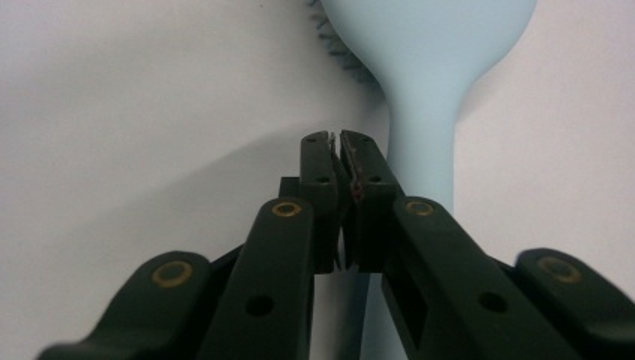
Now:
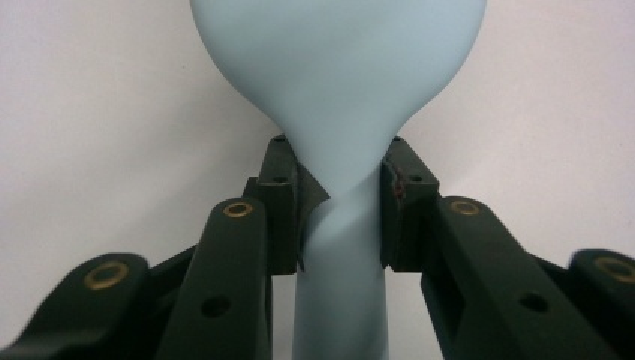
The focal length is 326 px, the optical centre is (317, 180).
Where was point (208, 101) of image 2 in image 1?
[289, 54]
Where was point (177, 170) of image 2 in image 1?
[249, 137]
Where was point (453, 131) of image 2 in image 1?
[551, 121]
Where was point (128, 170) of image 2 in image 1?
[188, 131]
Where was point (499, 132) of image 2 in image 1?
[596, 128]
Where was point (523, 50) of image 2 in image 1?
out of view
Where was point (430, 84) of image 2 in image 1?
moved
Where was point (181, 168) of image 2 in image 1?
[254, 135]
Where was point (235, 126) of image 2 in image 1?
[320, 90]
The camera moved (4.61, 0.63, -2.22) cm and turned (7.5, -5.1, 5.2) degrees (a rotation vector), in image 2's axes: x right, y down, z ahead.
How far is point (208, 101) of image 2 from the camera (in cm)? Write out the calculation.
Same point in image 1: (289, 54)
Lens distortion: small
Without the rotation = (289, 54) rotated by (-7.5, 5.1, -5.2) degrees = (310, 103)
Shift in x = 310 - 208 = 102 px
Pixels from centre = 310 - 317 = -7 px
Depth = (focal length × move right - pixels from centre × move ahead) / shift = (326 × 4.61 - (-7) × (-2.22)) / 102 = (1502.86 - 15.54) / 102 = 1487.32 / 102 = 14.6 cm
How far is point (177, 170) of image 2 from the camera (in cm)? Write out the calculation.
Same point in image 1: (249, 137)
Lens distortion: small
Without the rotation = (249, 137) rotated by (-7.5, 5.1, -5.2) degrees = (278, 185)
Shift in x = 278 - 177 = 101 px
Pixels from centre = 278 - 317 = -39 px
Depth = (focal length × move right - pixels from centre × move ahead) / shift = (326 × 4.61 - (-39) × (-2.22)) / 101 = (1502.86 - 86.58) / 101 = 1416.28 / 101 = 14.0 cm
